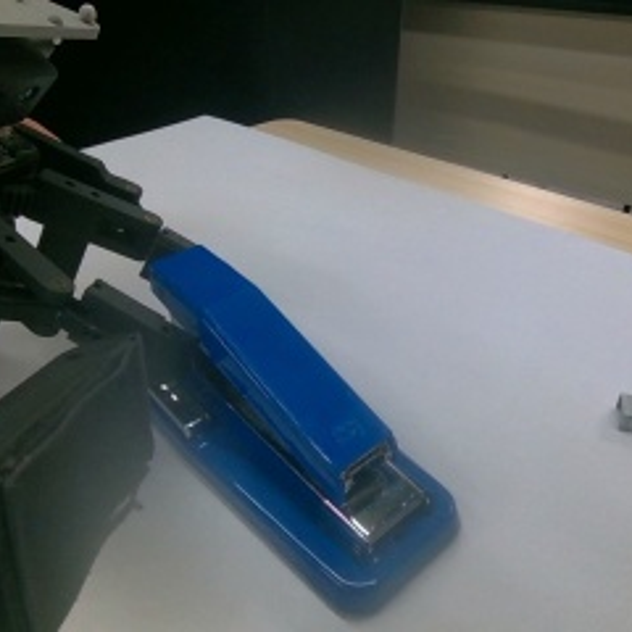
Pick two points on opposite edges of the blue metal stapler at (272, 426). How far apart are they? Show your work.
True size ≈ 12.1 cm
Edge pixels: (175, 322), (412, 576)
Apparent size = √((412 - 175)² + (576 - 322)²) = 347 px
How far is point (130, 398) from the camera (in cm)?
8.3
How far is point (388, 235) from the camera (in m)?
0.35
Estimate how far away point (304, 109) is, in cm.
108.0
